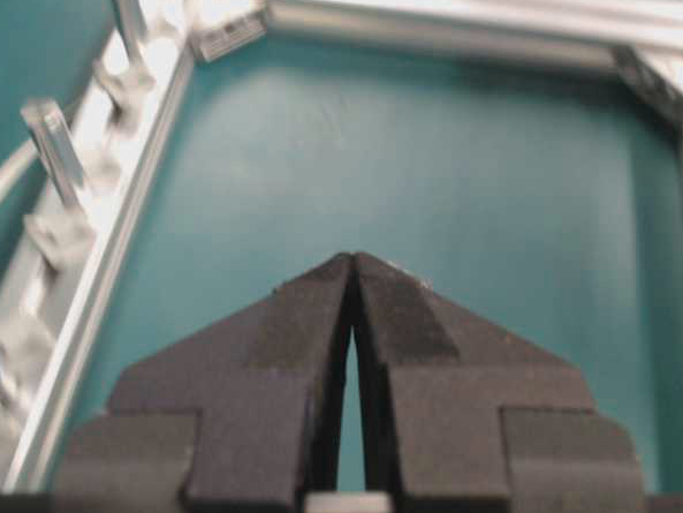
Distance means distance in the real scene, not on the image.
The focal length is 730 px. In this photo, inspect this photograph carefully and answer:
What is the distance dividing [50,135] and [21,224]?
8.1 cm

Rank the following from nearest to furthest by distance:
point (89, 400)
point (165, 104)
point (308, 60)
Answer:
point (89, 400) < point (165, 104) < point (308, 60)

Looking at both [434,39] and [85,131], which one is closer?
[85,131]

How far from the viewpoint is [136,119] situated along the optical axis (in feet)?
1.003

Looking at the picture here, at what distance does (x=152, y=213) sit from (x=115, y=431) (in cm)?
25.3

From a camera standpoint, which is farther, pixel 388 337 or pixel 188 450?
pixel 388 337

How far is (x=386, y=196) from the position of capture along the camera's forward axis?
327 mm

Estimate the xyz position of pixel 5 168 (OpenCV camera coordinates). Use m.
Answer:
(-0.150, -0.039, 0.322)

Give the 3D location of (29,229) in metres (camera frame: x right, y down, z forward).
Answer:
(-0.115, -0.010, 0.268)

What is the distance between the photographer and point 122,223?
0.292 metres

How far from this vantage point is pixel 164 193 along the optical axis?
1.051 ft

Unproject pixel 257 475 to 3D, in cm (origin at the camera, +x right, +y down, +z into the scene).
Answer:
(-0.8, 2.0, 6.6)

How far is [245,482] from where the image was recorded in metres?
0.066

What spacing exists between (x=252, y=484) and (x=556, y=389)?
1.31 inches

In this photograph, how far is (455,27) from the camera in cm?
36.3

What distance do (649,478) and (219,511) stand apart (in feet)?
0.804

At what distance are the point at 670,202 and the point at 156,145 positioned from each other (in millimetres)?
233

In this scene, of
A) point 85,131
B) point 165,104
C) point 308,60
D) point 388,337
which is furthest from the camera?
point 308,60

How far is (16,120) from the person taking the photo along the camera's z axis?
0.339m

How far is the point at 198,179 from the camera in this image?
325mm

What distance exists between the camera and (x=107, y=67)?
31.6 cm

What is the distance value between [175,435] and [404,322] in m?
0.038

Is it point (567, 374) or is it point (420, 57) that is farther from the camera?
point (420, 57)
